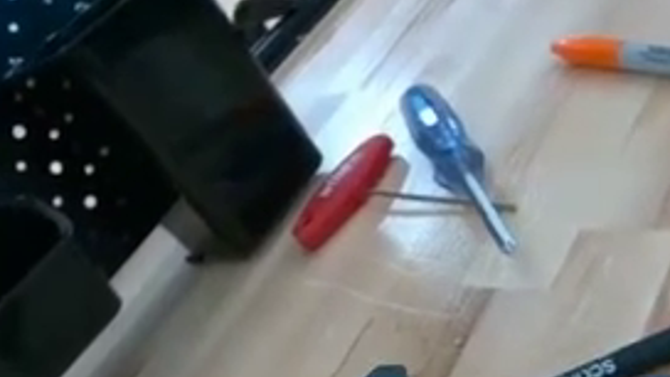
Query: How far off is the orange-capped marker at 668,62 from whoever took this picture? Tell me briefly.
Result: The distance between the lens and the orange-capped marker at 668,62 is 13.7in.
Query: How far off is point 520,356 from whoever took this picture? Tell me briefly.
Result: The distance between the lens and point 520,356 is 10.8in.
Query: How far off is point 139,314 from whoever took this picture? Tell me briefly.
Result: The distance between the lens and point 139,314 is 18.6in.
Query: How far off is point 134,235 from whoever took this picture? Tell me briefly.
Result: The distance between the lens and point 134,235 is 19.4in.
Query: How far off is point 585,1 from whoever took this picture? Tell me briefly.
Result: The distance between the lens and point 585,1 is 17.9in.
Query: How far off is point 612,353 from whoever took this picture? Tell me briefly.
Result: The distance between the lens and point 612,353 is 9.5in.
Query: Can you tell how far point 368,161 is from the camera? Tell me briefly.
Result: The camera is separated from point 368,161 by 16.8in.
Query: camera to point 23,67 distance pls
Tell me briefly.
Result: Along the camera's viewing axis, point 23,67 is 17.7in out.
